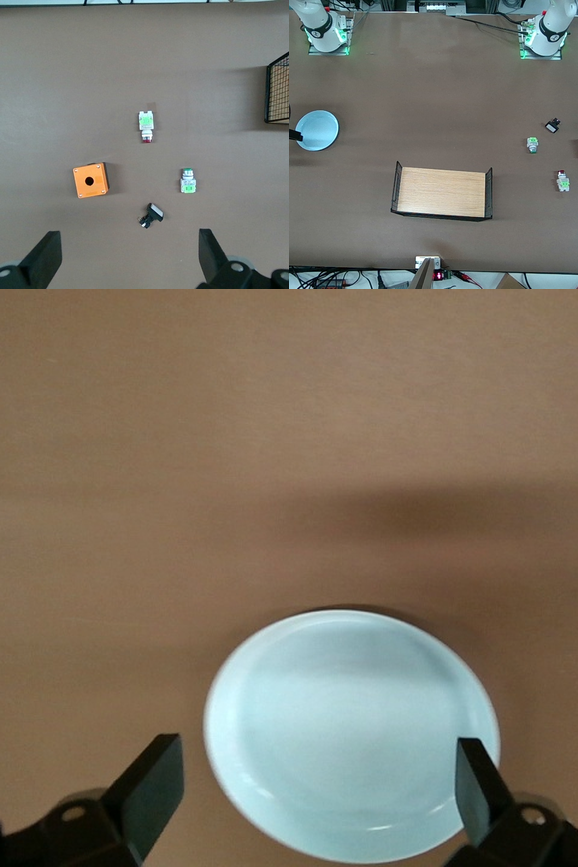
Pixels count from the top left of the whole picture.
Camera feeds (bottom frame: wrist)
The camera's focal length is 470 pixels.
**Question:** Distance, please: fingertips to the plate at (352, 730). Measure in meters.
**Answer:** Distance from the fingertips to the plate at (352, 730): 0.145 m.

